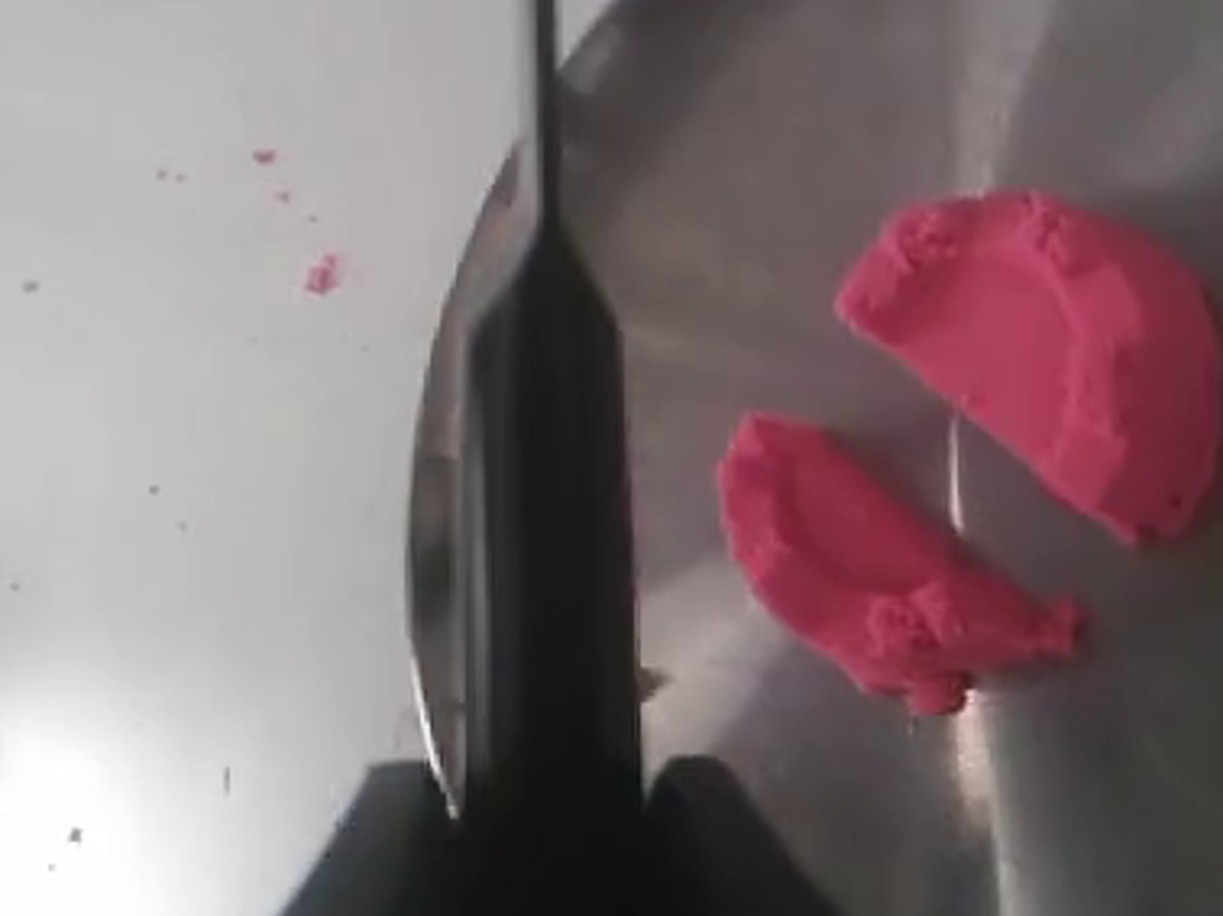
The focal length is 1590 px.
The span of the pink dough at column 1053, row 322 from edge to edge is 1.6 in.
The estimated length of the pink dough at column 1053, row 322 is 2.7 in.
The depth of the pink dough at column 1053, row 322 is 10.4 in.
